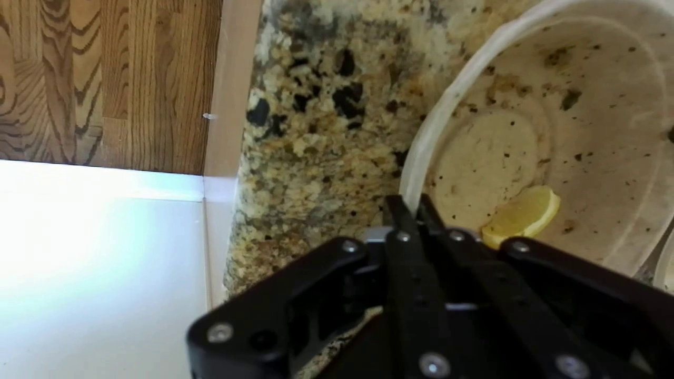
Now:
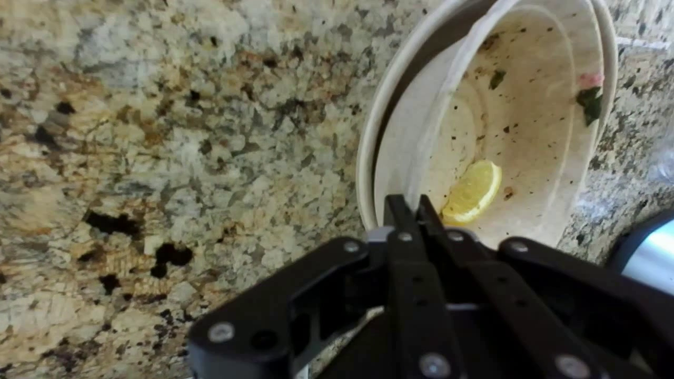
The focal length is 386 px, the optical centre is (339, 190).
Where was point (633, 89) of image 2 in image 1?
out of view
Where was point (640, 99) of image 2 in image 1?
out of view
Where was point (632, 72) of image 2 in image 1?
out of view
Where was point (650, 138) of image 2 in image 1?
out of view
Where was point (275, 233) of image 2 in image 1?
hidden
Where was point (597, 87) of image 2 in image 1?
out of view
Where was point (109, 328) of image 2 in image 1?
hidden
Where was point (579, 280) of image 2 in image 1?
on the gripper
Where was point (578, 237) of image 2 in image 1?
out of view
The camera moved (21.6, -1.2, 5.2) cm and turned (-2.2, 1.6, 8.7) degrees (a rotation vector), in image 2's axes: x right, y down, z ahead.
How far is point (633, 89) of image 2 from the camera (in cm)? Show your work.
In image 1: out of view, so can't triangulate
Depth ≈ 38.0 cm
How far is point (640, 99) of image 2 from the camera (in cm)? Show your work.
In image 1: out of view, so can't triangulate
Depth ≈ 39.2 cm
